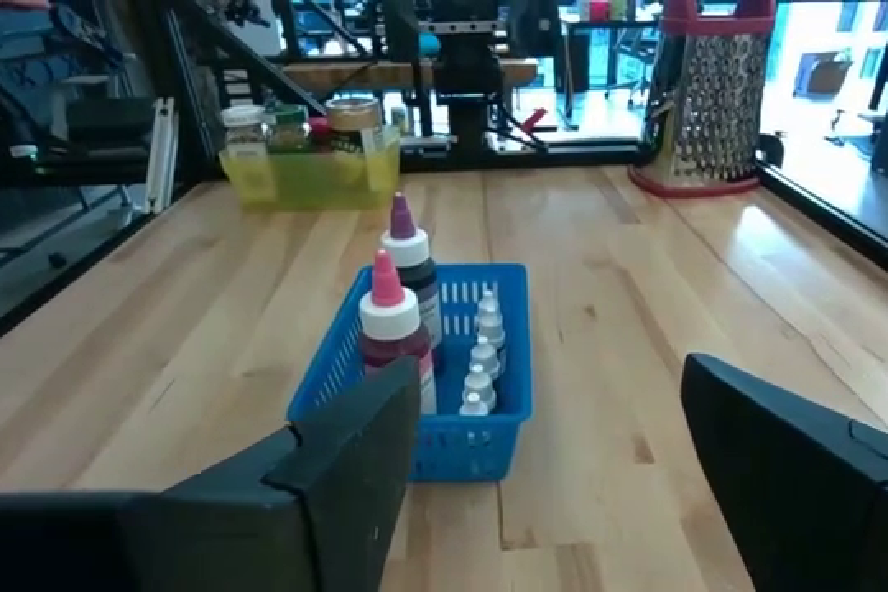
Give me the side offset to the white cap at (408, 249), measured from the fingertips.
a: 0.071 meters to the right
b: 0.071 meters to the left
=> b: 0.071 meters to the left
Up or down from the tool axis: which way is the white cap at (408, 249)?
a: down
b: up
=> a: down
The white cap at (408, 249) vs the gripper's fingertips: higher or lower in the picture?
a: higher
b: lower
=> a: higher
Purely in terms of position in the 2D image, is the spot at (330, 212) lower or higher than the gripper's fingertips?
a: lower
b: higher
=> b: higher
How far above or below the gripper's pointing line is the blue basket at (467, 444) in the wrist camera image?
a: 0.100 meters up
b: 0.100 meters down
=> b: 0.100 meters down
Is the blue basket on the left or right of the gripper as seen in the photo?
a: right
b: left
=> b: left
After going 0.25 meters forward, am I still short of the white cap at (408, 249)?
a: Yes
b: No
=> b: No
